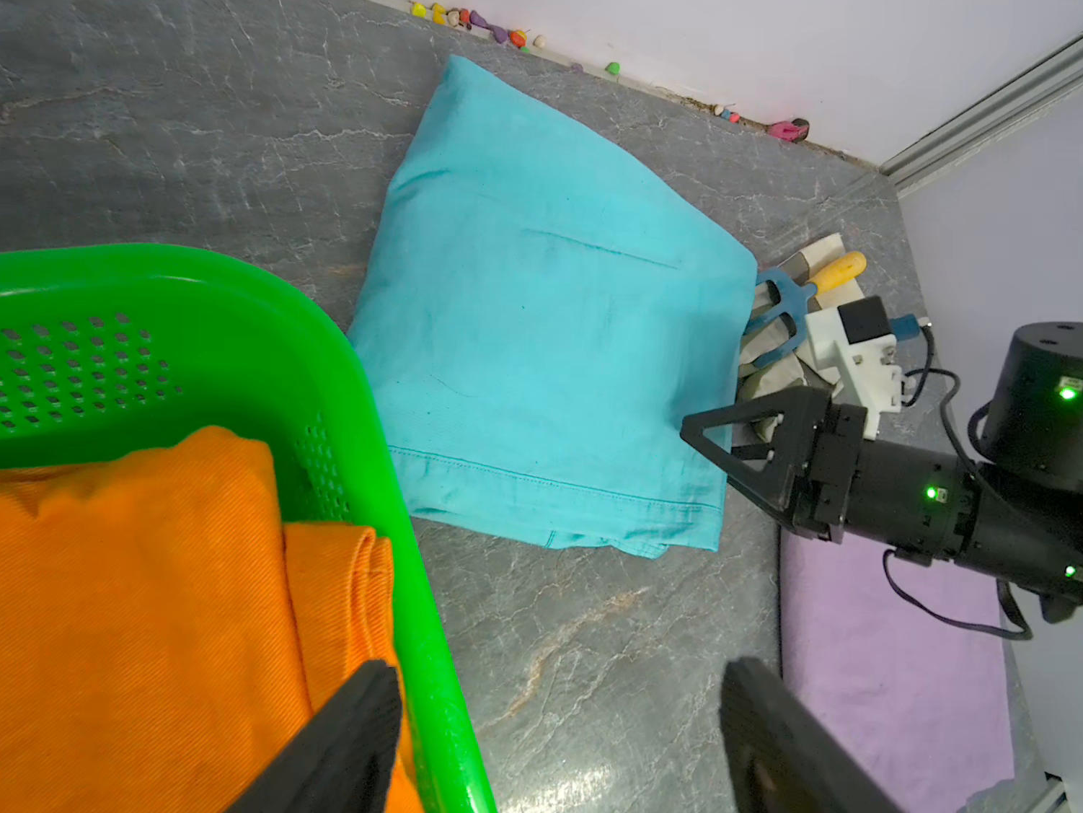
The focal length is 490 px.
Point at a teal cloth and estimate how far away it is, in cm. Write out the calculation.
Location: (559, 293)
Edge pixels: (510, 537), (604, 139)
Size in pixels = √((604 - 510)² + (537 - 139)²) = 409 px
True size ≈ 25.9 cm
Distance = focal length · true size / size in pixels = 490 · 25.9 / 409 = 31.0 cm
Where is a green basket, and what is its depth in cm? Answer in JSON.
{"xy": [54, 356], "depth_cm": 17.3}
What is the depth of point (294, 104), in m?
0.30
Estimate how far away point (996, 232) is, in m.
0.59
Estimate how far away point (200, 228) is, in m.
0.26
